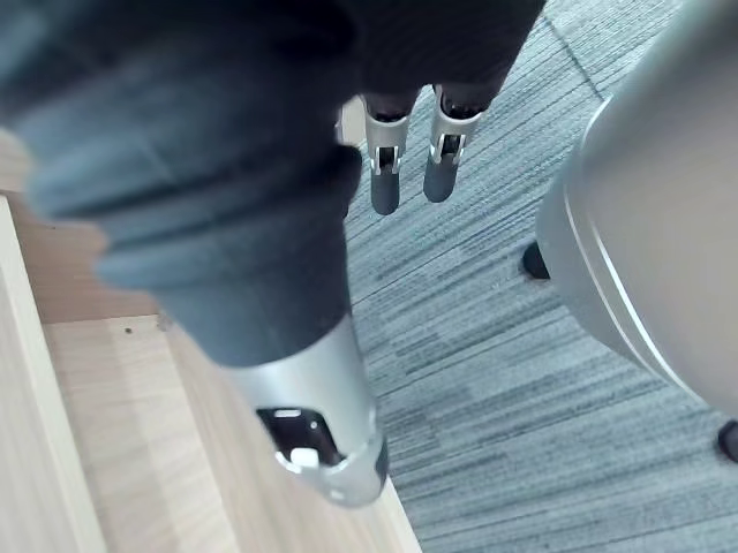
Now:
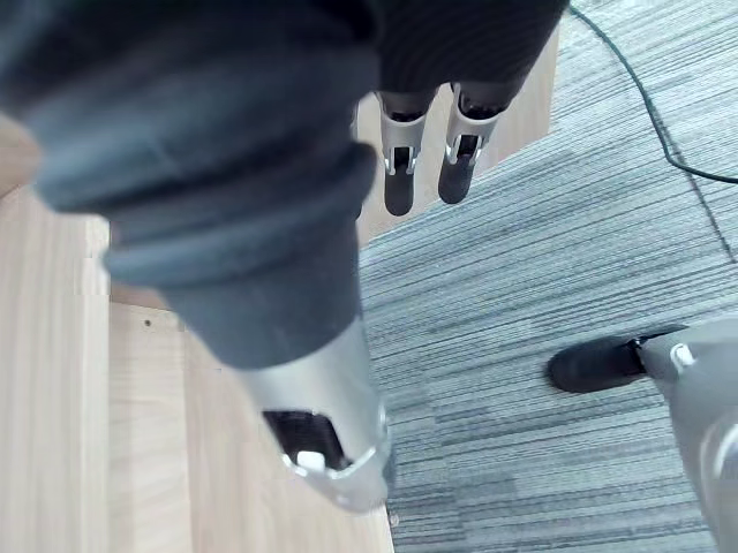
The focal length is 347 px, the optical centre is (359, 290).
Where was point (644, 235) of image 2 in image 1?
[545, 139]
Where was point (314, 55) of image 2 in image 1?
on the gripper
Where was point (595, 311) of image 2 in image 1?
[512, 224]
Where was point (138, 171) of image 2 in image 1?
on the gripper
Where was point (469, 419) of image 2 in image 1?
[424, 347]
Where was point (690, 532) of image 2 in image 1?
[623, 401]
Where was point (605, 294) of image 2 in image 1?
[519, 205]
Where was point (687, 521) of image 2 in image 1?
[619, 392]
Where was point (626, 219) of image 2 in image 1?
[527, 127]
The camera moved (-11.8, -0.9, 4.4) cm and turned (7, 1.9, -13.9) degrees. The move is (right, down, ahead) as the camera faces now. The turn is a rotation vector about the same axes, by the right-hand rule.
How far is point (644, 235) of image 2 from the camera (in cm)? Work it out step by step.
In image 1: (545, 139)
Lens distortion: small
Without the rotation = (545, 139) rotated by (-7, -1.9, 13.9) degrees = (548, 233)
Parallax in x = 548 - 644 = -96 px
Pixels from centre = 548 - 359 = 189 px
Depth = (focal length * move right - pixels from centre * move ahead) / parallax = (347 * (-11.8) - 189 * 4.4) / (-96) = (-4094.6 - 831.6) / (-96) = -4926.2 / (-96) = 51.3 cm
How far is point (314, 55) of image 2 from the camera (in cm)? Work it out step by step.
In image 1: it moves with the camera, so can't triangulate
Depth: about 4.6 cm
